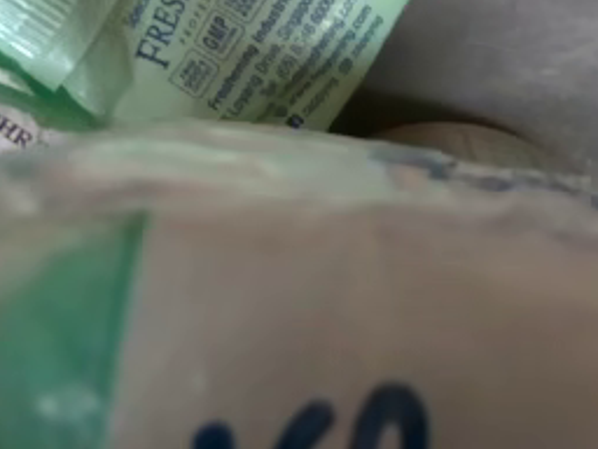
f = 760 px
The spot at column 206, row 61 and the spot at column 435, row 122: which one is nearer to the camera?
the spot at column 206, row 61

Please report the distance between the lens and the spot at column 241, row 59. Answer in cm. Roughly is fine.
9 centimeters

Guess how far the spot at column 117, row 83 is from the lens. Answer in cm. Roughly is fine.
9 centimeters

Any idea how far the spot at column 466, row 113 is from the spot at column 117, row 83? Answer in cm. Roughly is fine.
7 centimeters

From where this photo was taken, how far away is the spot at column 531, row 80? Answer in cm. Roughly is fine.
13 centimeters

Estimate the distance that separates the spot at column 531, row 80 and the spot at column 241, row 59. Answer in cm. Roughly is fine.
6 centimeters

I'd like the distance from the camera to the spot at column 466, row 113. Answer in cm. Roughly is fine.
13 centimeters

